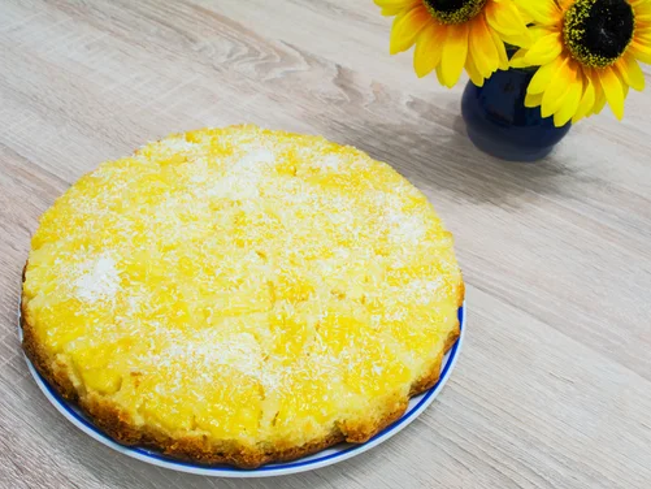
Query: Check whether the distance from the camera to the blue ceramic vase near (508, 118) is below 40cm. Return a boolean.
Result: False
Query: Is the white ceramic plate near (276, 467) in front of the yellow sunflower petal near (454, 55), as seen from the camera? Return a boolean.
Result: True
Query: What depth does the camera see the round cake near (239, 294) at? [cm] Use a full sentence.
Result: Looking through the camera, the round cake near (239, 294) is about 60.4cm away.
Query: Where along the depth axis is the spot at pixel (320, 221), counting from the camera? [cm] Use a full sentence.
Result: The distance between the lens and the spot at pixel (320, 221) is 65.3cm.
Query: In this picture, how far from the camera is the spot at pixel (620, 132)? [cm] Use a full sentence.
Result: From the viewpoint of this photo, the spot at pixel (620, 132) is 84.7cm away.
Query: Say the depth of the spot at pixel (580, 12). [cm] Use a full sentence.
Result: The spot at pixel (580, 12) is at a depth of 66.8cm.
